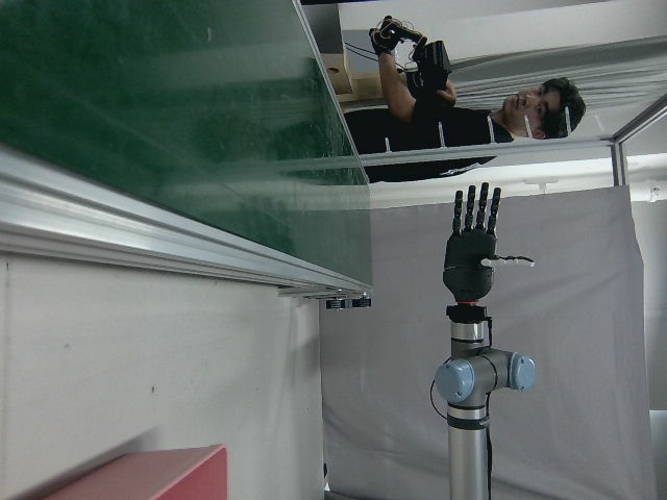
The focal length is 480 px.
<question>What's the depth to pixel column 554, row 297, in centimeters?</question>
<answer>141.2</answer>
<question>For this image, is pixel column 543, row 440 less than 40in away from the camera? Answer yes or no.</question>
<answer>no</answer>
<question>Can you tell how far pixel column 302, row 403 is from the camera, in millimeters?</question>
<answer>1270</answer>
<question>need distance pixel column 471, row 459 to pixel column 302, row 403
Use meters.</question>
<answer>0.479</answer>
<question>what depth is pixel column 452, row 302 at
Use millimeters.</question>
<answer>1466</answer>
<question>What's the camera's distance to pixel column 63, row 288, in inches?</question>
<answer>16.7</answer>
